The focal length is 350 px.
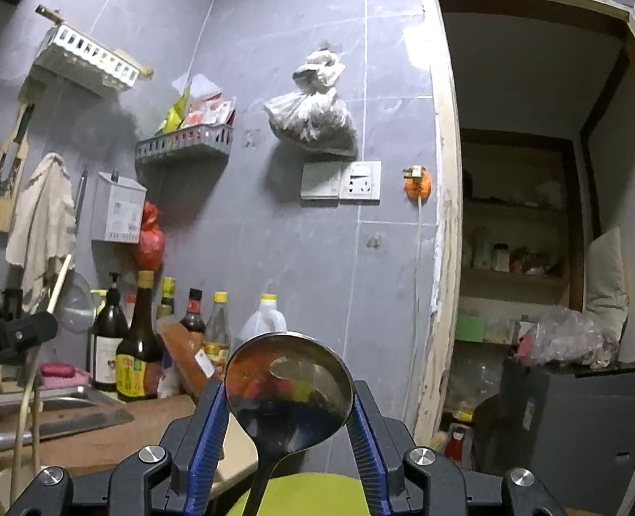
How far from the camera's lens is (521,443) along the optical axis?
0.86m

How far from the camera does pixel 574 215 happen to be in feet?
5.05

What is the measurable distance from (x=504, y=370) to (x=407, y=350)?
93.5 cm

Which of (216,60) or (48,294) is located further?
(216,60)

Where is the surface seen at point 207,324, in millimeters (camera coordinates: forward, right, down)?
(773, -256, 154)

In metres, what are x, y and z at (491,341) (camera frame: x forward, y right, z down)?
(1.613, 0.914, 0.405)

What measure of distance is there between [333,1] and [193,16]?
500mm

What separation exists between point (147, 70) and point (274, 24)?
41.8cm

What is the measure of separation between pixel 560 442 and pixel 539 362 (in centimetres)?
28.5

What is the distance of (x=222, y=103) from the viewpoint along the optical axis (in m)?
0.81

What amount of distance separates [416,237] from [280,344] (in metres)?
0.59

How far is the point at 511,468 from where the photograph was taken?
2.886ft

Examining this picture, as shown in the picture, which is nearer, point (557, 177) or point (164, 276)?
point (164, 276)

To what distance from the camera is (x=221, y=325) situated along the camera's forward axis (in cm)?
75.7

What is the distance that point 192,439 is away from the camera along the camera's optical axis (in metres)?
0.08

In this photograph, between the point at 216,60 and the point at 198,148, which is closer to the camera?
the point at 198,148

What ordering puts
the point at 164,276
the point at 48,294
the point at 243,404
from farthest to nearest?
the point at 164,276 → the point at 48,294 → the point at 243,404

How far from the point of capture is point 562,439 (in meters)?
0.73

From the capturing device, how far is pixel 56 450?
0.967ft

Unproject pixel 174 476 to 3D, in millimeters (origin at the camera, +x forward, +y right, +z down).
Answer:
(64, -32, 50)

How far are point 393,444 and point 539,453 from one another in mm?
1057

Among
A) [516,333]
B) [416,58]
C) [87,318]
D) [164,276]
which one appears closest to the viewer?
[87,318]

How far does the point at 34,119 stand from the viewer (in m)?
0.53
